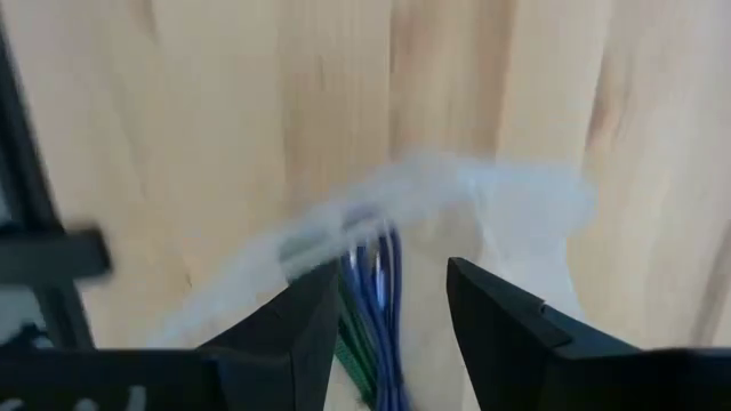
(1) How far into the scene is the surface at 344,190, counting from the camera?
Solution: approximately 169 millimetres
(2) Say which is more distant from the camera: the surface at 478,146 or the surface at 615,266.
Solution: the surface at 615,266
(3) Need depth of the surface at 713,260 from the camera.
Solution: approximately 198 millimetres
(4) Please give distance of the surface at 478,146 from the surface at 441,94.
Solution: approximately 29 millimetres
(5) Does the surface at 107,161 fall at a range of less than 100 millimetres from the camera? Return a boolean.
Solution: false
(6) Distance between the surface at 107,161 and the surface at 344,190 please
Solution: approximately 102 millimetres
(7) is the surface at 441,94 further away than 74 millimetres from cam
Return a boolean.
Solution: true
